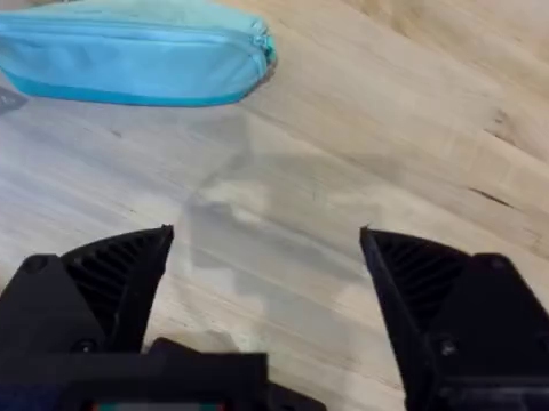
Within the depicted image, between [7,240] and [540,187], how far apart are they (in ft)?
1.80

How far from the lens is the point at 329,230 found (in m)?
0.43

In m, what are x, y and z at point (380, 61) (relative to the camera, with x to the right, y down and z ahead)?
(0.106, -0.145, 0.420)

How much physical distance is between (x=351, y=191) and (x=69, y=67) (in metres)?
0.28

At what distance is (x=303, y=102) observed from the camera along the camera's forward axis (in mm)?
416

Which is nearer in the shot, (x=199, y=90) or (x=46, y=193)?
(x=199, y=90)

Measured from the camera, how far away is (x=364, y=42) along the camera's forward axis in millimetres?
416

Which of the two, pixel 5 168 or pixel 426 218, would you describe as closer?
pixel 5 168

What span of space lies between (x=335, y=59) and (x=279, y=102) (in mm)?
70

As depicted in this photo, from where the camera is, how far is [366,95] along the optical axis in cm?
42.2

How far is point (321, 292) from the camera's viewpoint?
1.452ft

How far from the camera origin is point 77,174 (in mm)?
401

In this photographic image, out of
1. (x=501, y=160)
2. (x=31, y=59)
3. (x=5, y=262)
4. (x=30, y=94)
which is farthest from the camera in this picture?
(x=501, y=160)

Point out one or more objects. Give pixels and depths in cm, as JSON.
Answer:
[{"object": "bag", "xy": [126, 51], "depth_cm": 31.6}]

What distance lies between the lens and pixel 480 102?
1.430 feet

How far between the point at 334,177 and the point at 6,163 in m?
0.32

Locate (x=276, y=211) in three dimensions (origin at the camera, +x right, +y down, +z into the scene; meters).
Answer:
(0.002, 0.006, 0.427)

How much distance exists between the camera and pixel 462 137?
43.8 centimetres
